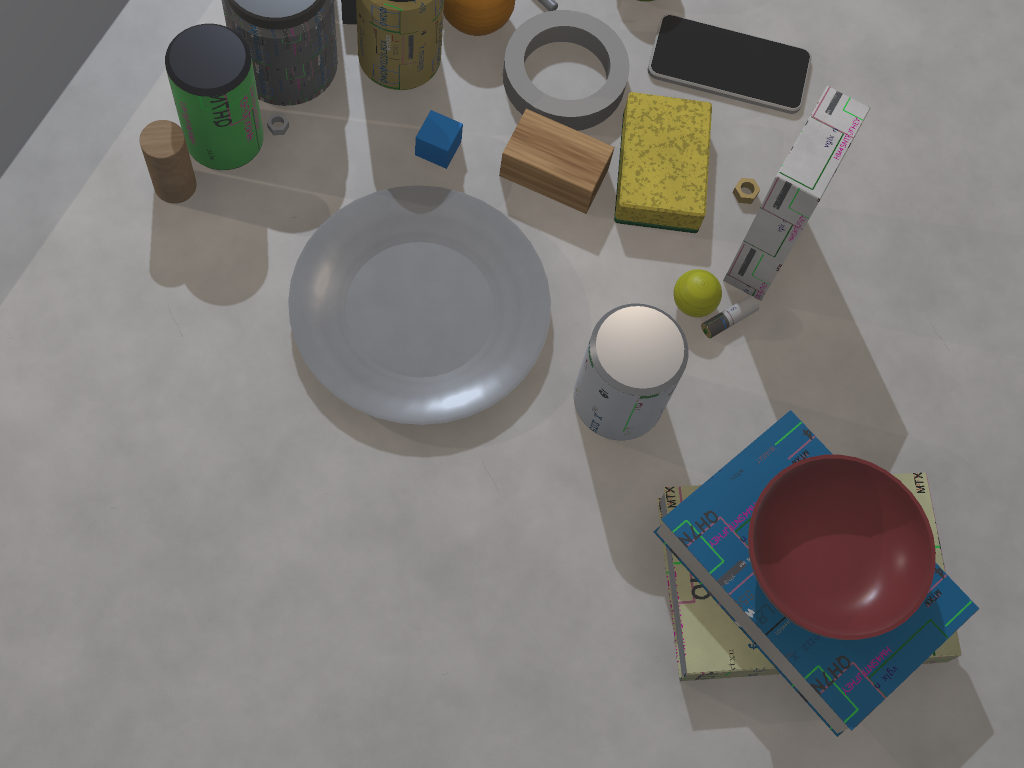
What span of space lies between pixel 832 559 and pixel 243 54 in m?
0.59

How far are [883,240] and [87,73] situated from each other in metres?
0.70

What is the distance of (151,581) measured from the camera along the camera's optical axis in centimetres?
106.8

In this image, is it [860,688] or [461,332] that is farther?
[461,332]

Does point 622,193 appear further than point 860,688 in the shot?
Yes

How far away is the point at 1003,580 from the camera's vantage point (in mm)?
1121

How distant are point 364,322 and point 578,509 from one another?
231 millimetres

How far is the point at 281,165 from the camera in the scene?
3.948 feet

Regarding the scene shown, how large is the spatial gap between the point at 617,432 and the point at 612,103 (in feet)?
0.99

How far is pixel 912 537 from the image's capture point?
1.03 meters

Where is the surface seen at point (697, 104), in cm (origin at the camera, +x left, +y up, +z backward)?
(-15.9, 24.0, -121.9)

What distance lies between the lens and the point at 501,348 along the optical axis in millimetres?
1148

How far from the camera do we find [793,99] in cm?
125.8

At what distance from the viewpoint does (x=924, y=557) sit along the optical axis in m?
1.02

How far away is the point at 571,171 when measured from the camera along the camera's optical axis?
117.8 cm

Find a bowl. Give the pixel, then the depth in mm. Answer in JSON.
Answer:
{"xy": [841, 547], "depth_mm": 1047}

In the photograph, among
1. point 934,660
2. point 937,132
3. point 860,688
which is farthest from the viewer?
point 937,132

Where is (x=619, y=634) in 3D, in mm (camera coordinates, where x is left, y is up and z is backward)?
(-82, -191, -1081)
